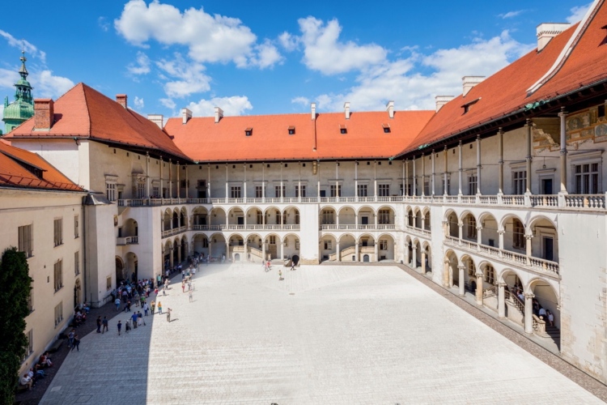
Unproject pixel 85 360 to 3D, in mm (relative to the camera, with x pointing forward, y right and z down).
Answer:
(14992, -9918, 7195)

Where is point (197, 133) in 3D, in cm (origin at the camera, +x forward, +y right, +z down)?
(3888, -1255, -816)

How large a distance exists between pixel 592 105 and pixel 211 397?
1938 cm

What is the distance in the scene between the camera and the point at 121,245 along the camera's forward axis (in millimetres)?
25891

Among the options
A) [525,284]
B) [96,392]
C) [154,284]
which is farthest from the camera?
[154,284]

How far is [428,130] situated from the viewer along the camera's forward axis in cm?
3334

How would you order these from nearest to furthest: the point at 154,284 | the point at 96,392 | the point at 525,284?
the point at 96,392 → the point at 525,284 → the point at 154,284

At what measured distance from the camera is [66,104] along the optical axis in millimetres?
24797

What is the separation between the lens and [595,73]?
1289 centimetres

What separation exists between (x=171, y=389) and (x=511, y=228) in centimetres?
2012

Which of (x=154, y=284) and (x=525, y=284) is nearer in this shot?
(x=525, y=284)

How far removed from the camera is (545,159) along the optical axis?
57.1 feet

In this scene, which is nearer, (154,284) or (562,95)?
(562,95)

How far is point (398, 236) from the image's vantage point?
33875 mm

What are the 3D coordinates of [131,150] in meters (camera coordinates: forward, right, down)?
(27.61, -14.40, -4.37)

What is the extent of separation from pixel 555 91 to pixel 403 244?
2134cm

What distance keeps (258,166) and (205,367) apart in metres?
24.3

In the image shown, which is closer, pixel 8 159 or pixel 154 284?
pixel 8 159

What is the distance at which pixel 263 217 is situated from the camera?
34312 millimetres

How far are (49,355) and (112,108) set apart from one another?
20.2 m

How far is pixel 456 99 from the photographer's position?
1313 inches

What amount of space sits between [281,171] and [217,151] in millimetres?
7402

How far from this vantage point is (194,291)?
25.3 m
